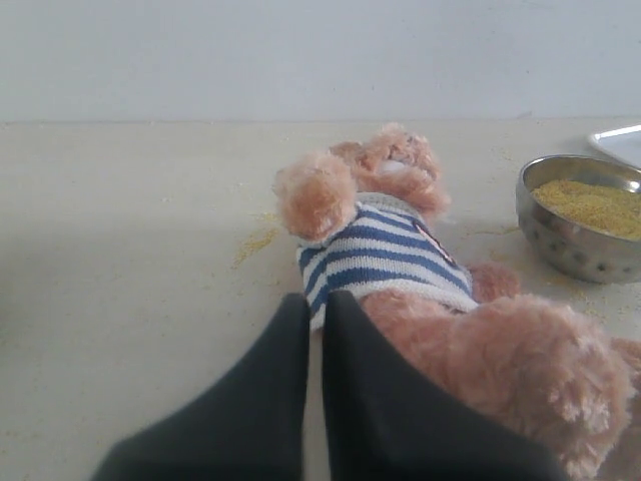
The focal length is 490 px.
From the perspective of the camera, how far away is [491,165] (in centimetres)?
58.0

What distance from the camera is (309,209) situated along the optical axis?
10.45 inches

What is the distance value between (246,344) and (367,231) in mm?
133

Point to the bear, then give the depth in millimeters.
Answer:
(401, 261), 266 millimeters

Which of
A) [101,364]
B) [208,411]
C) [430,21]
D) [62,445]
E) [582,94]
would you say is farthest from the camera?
[582,94]

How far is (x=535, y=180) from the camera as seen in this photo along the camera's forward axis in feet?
1.454

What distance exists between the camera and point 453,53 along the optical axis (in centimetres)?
64.1

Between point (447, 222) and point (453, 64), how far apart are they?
0.271m

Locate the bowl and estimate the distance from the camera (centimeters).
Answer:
(576,235), 36.7 centimeters

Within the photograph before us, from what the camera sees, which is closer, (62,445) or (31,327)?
(62,445)

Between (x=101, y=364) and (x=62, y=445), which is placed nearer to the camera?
(x=62, y=445)

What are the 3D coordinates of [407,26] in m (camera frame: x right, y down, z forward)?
(0.110, -0.238, 0.615)

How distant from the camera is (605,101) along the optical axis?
694 mm

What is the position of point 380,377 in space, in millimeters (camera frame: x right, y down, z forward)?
(10, 26, 82)

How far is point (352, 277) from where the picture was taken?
254 millimetres

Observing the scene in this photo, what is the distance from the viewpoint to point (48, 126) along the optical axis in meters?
0.653

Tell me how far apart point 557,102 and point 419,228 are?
1.631 feet

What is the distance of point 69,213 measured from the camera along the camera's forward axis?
0.483m

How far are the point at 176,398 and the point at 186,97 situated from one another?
17.42 inches
